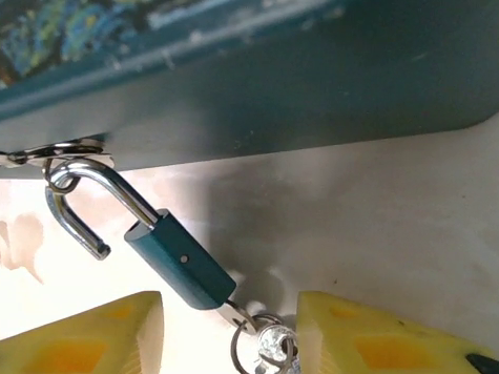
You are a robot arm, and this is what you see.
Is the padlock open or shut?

The padlock is open.

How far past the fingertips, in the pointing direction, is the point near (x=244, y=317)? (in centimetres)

0.7 centimeters.

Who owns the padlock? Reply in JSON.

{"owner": null, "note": "can't tell from the photo"}

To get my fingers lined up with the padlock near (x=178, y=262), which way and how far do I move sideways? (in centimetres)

Left 1.2 centimeters.

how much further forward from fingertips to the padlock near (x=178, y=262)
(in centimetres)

0.6 centimeters.

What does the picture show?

A padlock with a key ring hangs from a metal fitting on a dark teal box, with yellow gripper fingers in the foreground.

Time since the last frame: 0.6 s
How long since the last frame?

0.6 s

